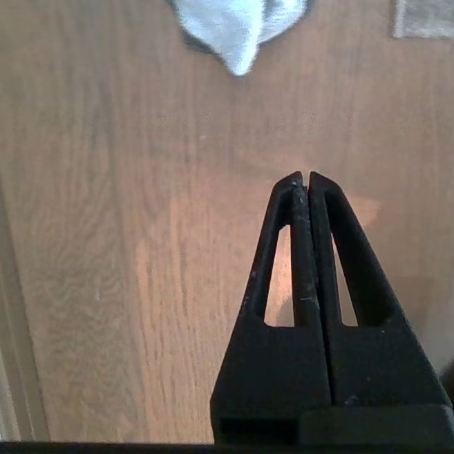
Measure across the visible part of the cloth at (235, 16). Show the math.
Actual size ≈ 11.2 cm
Edges: (177, 16), (302, 16)
Size in the image = 302 − 177 = 125 px
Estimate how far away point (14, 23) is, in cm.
41.6
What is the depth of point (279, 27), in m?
0.40
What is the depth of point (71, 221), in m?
0.50
